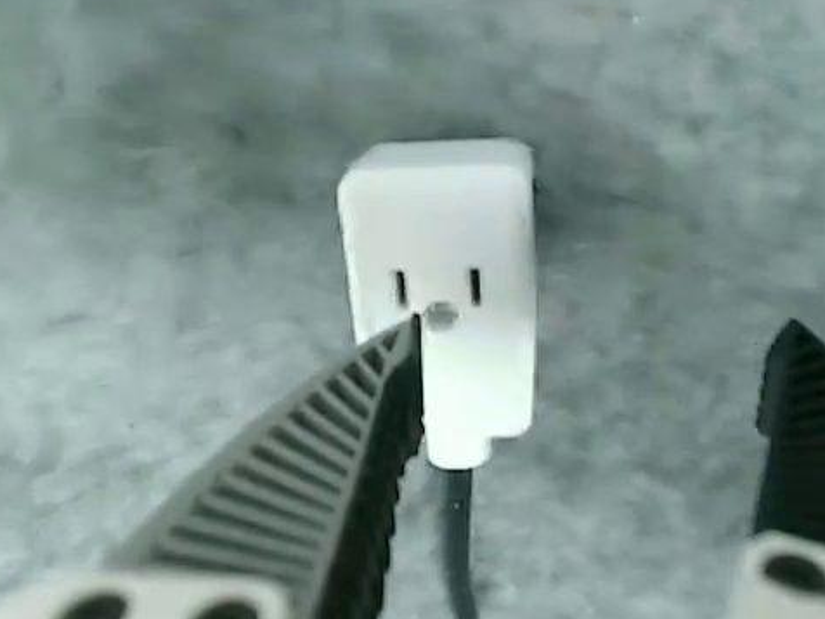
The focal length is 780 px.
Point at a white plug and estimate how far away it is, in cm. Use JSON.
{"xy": [435, 215], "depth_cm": 12.5}
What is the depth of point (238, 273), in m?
0.15
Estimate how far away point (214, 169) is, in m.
0.14
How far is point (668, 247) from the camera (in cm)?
14.4
